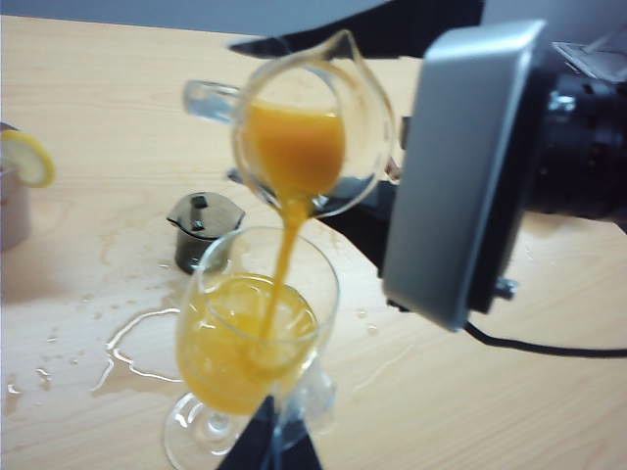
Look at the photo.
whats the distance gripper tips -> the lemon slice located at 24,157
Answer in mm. roughly 326 mm
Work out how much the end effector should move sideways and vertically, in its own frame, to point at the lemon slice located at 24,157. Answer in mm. 210 mm to the left, 28 mm down
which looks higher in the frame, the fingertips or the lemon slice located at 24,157 the lemon slice located at 24,157
